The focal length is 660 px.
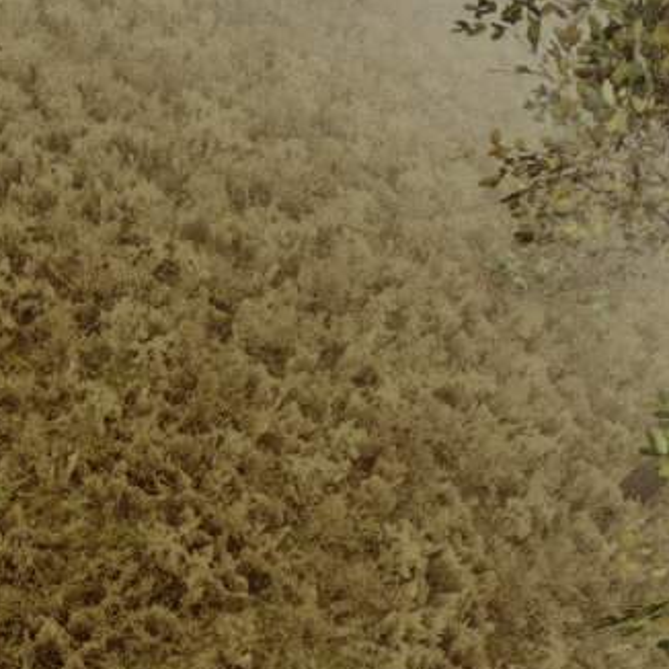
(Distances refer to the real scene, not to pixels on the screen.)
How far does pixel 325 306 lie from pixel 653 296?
16.8ft

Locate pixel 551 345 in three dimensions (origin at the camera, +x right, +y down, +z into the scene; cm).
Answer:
(272, 15, 799)

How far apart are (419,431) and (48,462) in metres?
3.13

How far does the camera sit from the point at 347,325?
23.1ft

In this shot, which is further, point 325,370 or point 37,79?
point 37,79

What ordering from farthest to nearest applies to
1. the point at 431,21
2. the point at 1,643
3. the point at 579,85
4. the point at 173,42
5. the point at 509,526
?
the point at 431,21
the point at 173,42
the point at 509,526
the point at 1,643
the point at 579,85

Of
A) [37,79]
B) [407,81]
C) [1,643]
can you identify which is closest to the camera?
[1,643]

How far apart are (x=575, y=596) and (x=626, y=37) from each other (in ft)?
16.7

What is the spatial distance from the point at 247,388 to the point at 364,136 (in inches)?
202

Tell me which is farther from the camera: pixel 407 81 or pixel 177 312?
pixel 407 81

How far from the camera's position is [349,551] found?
5745 mm

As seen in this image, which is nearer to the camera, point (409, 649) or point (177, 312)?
point (409, 649)

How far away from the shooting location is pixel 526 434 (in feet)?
22.8

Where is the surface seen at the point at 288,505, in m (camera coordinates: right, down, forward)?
(-0.39, 1.53, 5.84)

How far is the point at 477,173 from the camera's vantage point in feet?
33.0

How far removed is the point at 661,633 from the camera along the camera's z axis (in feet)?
19.1

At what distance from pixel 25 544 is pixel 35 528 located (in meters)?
0.32

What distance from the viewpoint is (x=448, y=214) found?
9.35 m

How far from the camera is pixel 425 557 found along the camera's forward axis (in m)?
5.61

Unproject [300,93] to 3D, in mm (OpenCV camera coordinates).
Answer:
(-434, -3381, 9421)

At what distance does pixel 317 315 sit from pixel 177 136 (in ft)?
9.09

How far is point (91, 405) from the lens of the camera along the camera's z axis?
5.53m

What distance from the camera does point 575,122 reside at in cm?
697
